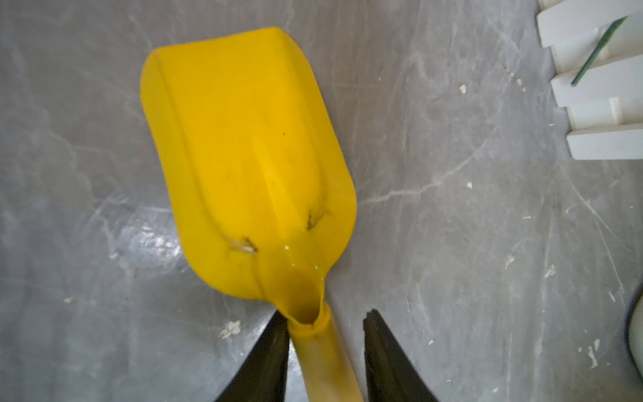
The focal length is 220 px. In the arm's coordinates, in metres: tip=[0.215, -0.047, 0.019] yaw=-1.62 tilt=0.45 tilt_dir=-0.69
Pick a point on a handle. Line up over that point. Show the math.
Handle: at (327, 370)
Going straight down, the gripper lands at: (322, 321)
Offset right in the image ≈ -0.002 m
Offset up in the image ≈ -0.009 m
Image right, in the arm's axes = (cos(yaw), sin(yaw)) = (cos(-1.62), sin(-1.62)) = (-0.049, -0.999)
Image up, in the arm's axes = (-sin(yaw), cos(yaw)) = (0.999, -0.049)
Move = offset right × image right + offset up × image up = -0.002 × (-0.049, -0.999) + (-0.009) × (0.999, -0.049) = (-0.009, 0.002) m
Target = tip + move = (0.215, -0.047) + (-0.009, 0.002) = (0.206, -0.045) m
Length of the move = √((-0.009)² + 0.002²) = 0.009 m
Lined up to begin with (within 0.02 m)? 0.009 < 0.02, so yes
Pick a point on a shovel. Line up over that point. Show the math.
Shovel: at (262, 190)
Going straight down, the gripper lands at: (322, 321)
Offset right in the image ≈ -0.024 m
Offset up in the image ≈ 0.054 m
Image right, in the arm's axes = (cos(yaw), sin(yaw)) = (cos(-1.62), sin(-1.62)) = (-0.049, -0.999)
Image up, in the arm's axes = (-sin(yaw), cos(yaw)) = (0.999, -0.049)
Move = offset right × image right + offset up × image up = -0.024 × (-0.049, -0.999) + 0.054 × (0.999, -0.049) = (0.055, 0.021) m
Target = tip + move = (0.215, -0.047) + (0.055, 0.021) = (0.270, -0.026) m
Length of the move = √(0.055² + 0.021²) = 0.059 m
Lined up to begin with (within 0.02 m)? 0.059 ≥ 0.02, so no
